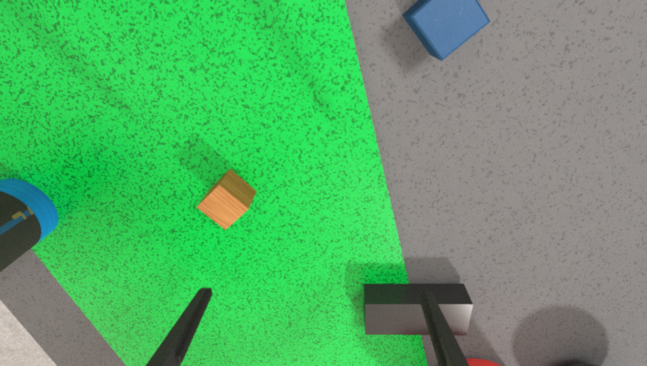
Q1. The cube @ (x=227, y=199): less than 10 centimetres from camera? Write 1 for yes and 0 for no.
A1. 0

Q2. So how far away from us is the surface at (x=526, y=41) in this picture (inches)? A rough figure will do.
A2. About 7 inches from the camera.

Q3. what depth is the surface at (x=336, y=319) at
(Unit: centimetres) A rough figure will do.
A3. Around 27 centimetres.

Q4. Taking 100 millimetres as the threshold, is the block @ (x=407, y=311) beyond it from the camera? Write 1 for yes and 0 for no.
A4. 1

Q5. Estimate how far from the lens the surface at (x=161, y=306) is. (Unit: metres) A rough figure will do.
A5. Looks like 0.27 metres.

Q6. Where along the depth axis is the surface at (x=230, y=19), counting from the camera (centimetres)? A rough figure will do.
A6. Roughly 17 centimetres.

